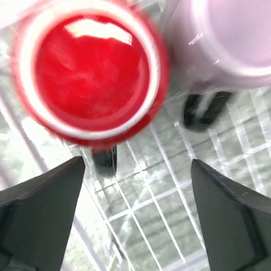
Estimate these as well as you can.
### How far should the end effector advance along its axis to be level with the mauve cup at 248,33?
0.050 m.

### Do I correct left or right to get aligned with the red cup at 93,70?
Left.

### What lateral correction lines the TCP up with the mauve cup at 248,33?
0.067 m right.

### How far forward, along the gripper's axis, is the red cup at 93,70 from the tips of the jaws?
0.029 m.

